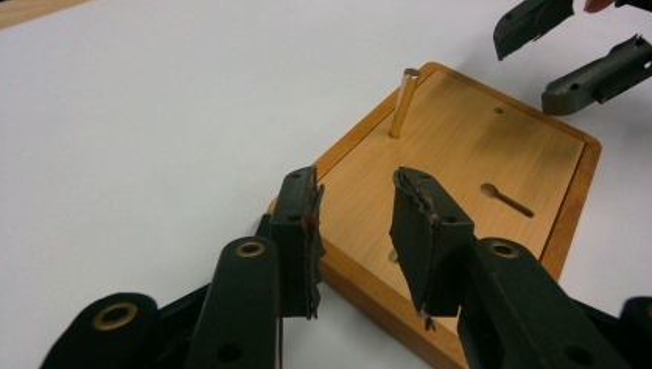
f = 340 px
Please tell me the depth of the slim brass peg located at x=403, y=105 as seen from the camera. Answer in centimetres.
17.1 centimeters.

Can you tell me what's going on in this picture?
A black robotic gripper is held open over a wooden board with a peg standing in it on a white surface, with another dark gripper at the upper right.

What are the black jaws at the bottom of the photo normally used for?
Gripping and picking up objects

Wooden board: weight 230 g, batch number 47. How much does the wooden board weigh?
The wooden board weighs 230 g.

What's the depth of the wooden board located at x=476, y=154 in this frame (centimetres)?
18.8 centimeters.

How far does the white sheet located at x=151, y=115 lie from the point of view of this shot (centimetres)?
21.4 centimeters.

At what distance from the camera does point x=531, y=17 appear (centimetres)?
16.8 centimeters.

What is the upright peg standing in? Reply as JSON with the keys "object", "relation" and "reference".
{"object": "upright peg", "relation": "in", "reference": "wooden board"}

